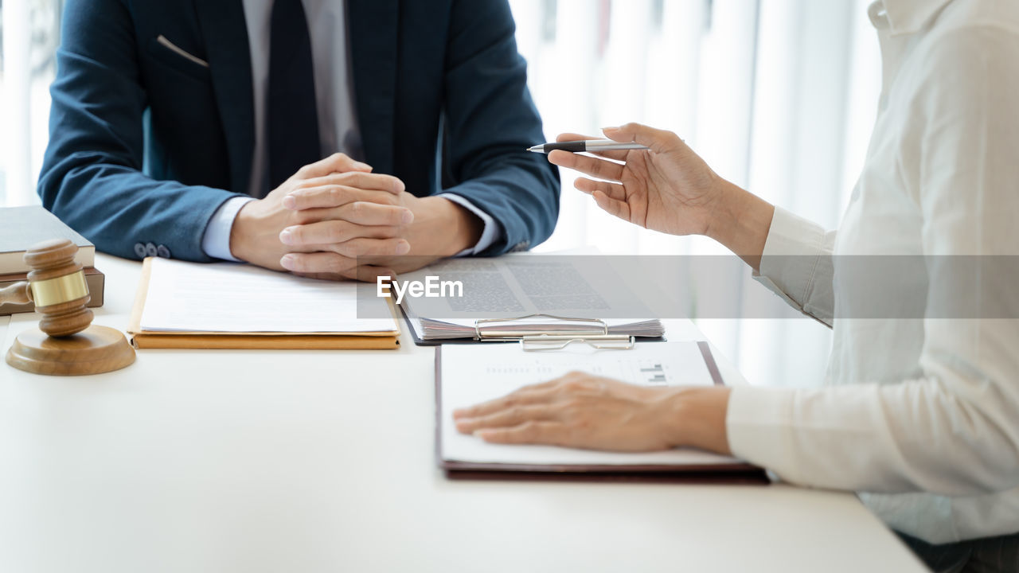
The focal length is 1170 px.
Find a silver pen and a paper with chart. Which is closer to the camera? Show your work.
Silver pen: at (586, 146), depth ~ 107.1 cm
Paper with chart: at (544, 366), depth ~ 88.5 cm
Depths: 88.5 < 107.1
Closer: paper with chart
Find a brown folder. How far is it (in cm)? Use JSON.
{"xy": [588, 470], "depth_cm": 74.5}
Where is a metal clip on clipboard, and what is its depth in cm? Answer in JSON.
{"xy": [553, 337], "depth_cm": 94.5}
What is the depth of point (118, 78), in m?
1.248
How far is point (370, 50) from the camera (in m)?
1.341
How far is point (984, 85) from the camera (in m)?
0.741
